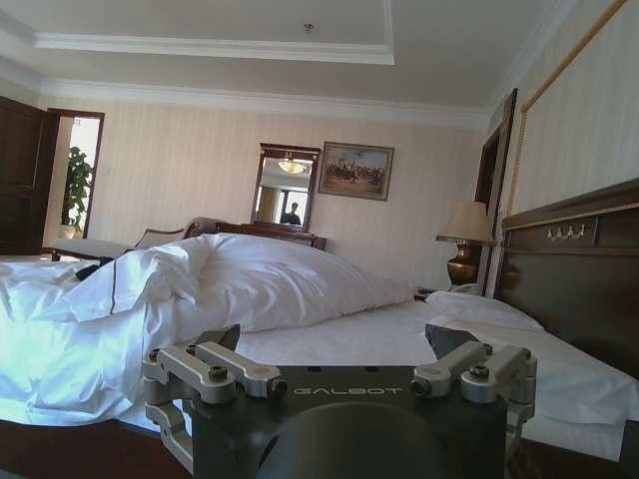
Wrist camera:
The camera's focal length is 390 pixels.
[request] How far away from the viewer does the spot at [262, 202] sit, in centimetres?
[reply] about 468.9 cm
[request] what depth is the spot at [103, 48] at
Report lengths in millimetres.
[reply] about 4062 mm
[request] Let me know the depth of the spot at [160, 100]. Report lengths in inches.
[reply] about 198.5 in
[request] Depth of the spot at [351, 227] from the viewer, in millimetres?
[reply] about 4493 mm
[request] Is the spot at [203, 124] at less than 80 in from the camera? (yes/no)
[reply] no
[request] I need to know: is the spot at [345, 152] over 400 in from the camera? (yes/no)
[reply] no
